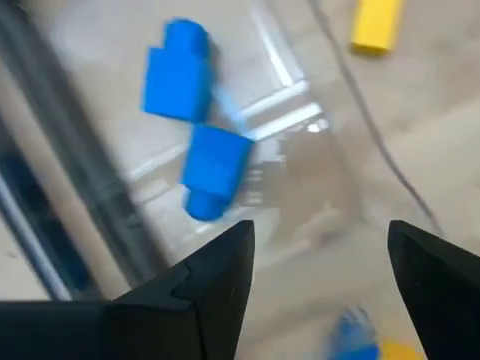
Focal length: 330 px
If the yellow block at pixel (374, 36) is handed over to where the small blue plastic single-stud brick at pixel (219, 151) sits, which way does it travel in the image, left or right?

left

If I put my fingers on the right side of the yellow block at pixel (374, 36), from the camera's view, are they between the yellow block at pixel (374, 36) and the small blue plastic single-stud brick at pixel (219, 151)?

no

